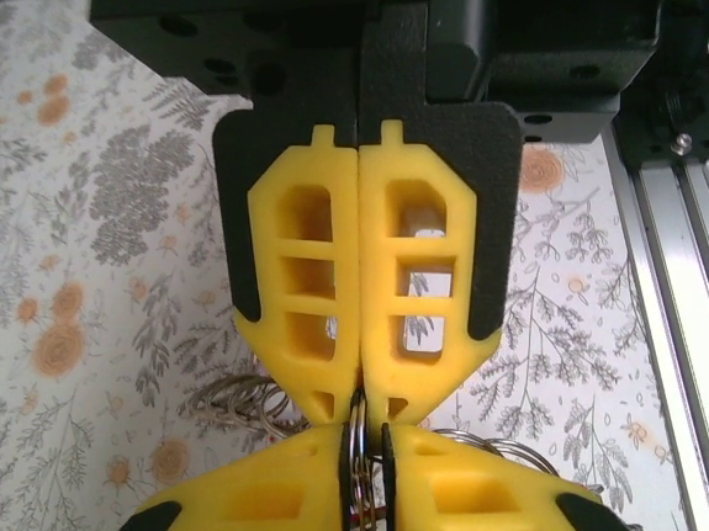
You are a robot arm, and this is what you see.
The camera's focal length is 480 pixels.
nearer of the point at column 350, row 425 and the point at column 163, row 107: The point at column 350, row 425.
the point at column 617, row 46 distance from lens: 9.0 cm.
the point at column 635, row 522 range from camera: 25.7 cm.
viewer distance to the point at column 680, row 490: 25.9 cm.
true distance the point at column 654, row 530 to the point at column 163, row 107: 51.8 cm.
